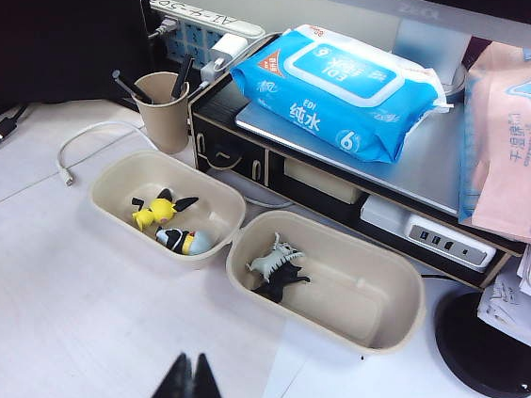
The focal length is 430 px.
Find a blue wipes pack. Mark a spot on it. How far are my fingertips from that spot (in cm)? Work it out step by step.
Where the fingertips would meet: at (195, 361), depth ≈ 9.6 cm
Blue wipes pack: at (342, 88), depth ≈ 43.0 cm
Forward = object depth - fingertip depth = 43.0 - 9.6 = 33.4 cm
Right of the fingertips ≈ 11.6 cm
Down from the fingertips ≈ -14.4 cm
Total distance = √(forward² + right² + down²) = √(33.4² + 11.6² + (-14.4)²) = 38.2 cm
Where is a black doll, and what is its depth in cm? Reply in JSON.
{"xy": [281, 287], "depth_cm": 45.3}
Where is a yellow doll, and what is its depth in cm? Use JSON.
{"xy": [154, 214], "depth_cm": 50.8}
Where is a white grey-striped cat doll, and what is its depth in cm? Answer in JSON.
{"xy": [271, 261], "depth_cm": 46.2}
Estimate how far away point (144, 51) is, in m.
0.569
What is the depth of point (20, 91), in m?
0.624
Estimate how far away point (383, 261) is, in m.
0.444
